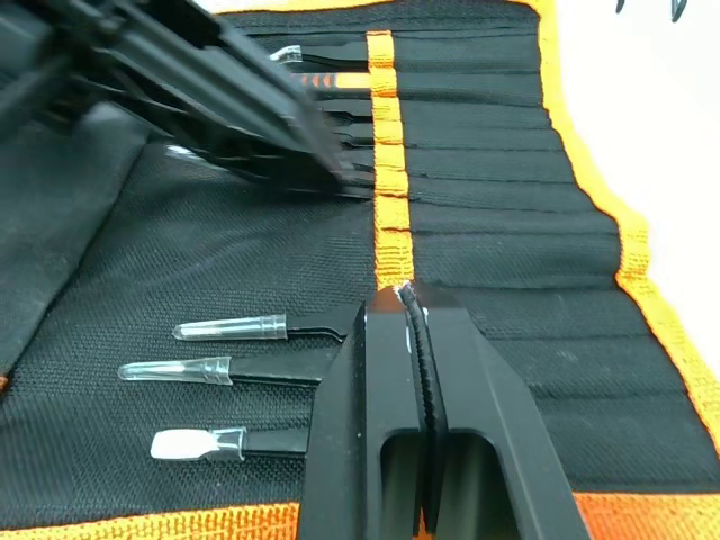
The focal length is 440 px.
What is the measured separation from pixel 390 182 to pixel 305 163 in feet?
0.104

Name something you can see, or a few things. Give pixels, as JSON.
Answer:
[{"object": "orange band", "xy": [385, 169]}]

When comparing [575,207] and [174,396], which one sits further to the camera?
[575,207]

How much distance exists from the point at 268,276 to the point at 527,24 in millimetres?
179

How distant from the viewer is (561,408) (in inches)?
3.98

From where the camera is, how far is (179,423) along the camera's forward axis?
10.3 cm

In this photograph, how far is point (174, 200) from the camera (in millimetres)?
146

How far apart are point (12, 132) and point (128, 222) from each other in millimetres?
41

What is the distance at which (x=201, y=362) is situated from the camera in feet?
0.360

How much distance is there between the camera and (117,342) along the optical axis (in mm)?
114

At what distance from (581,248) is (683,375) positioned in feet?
0.136

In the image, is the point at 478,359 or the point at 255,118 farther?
the point at 255,118

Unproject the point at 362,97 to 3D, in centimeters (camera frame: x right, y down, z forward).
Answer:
(0.1, -7.0, 18.0)

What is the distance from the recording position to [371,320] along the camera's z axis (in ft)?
0.248

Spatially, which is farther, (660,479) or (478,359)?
(660,479)

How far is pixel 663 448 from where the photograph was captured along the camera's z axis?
0.095 m

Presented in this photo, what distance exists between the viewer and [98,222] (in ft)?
0.454

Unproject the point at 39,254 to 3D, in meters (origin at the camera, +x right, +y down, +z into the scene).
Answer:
(-0.094, -0.004, 0.128)
